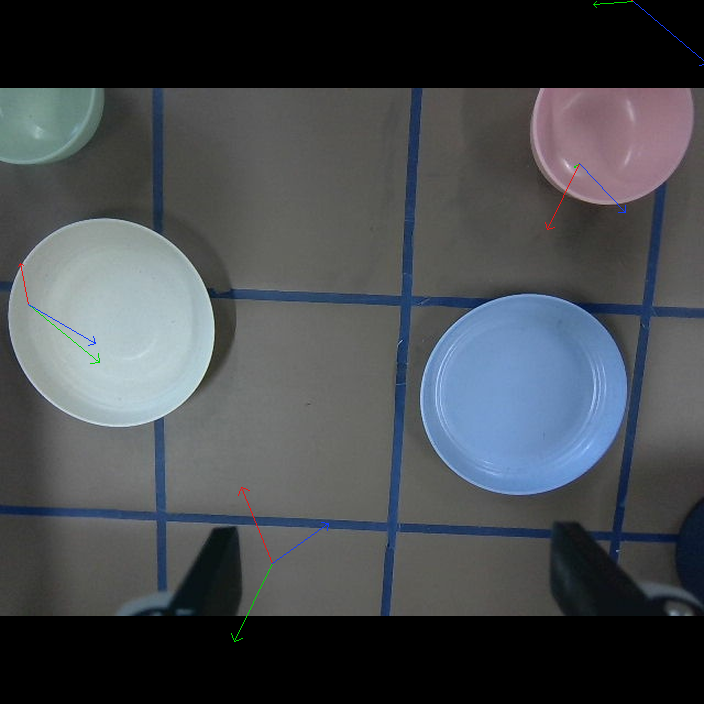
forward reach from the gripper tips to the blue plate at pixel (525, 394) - 14.2 inches
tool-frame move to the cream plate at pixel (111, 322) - 10.1 inches to the left, then 1.9 inches up, then 14.1 inches forward
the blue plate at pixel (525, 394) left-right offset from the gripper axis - 6.3 inches to the right
